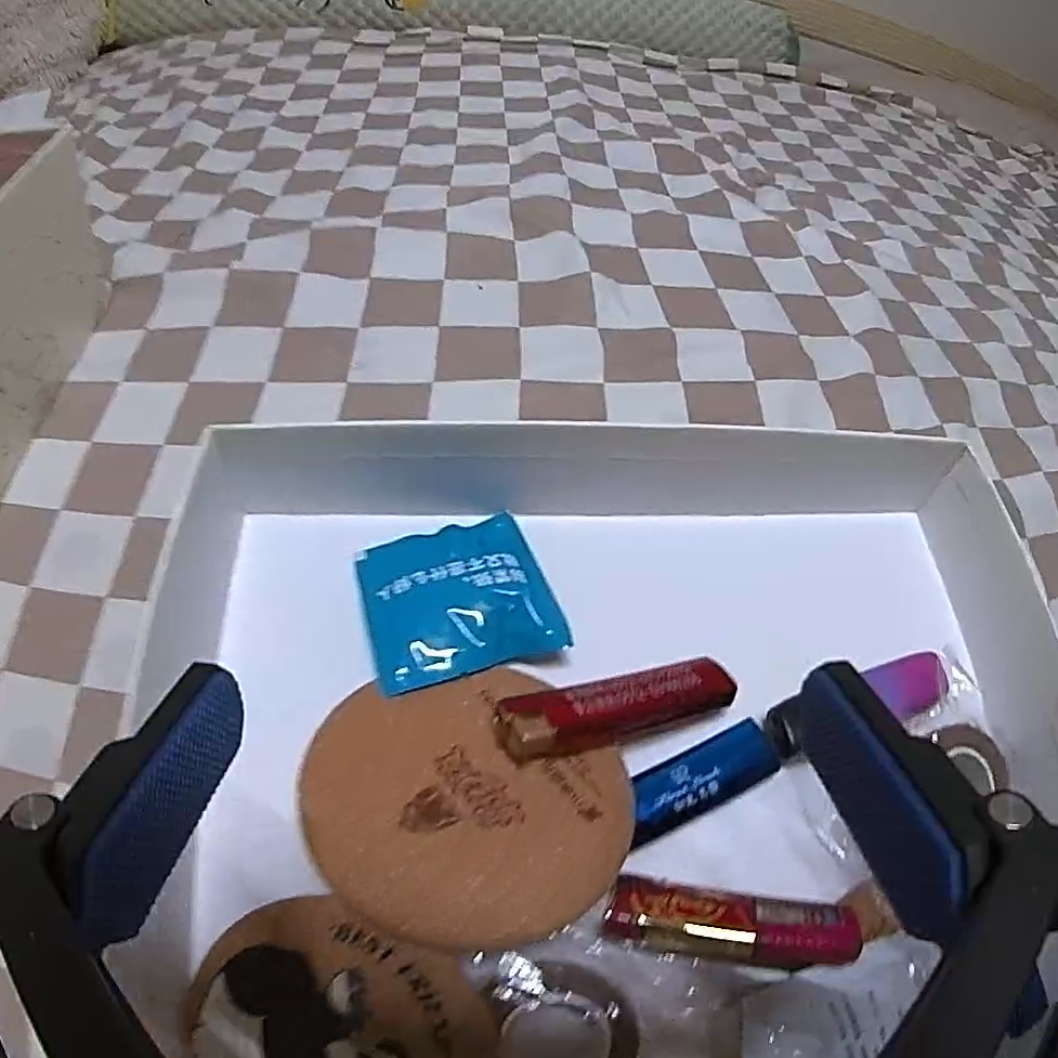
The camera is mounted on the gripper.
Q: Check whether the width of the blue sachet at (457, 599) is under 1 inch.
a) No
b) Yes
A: a
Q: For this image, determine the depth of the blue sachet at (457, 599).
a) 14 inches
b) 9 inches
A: b
